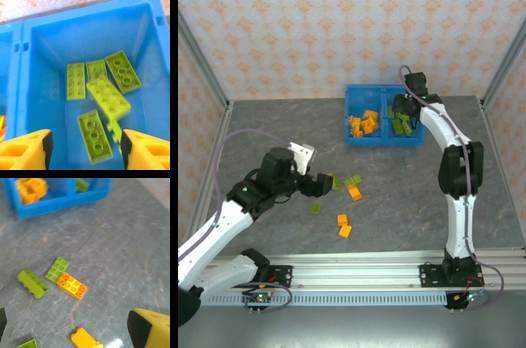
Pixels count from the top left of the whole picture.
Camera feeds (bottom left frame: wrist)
Seen from the wrist camera, the flat green brick near (57, 270) is offset from the fingertips by 23 mm left.
The forward distance from the fingertips along the gripper's pointing direction to the orange oblong brick near (72, 285) is 192 mm.
The lateral offset of the green oblong brick near (32, 283) from the gripper fingertips is 69 mm left.
To grasp the orange oblong brick near (72, 285), the jaws have to slide right.
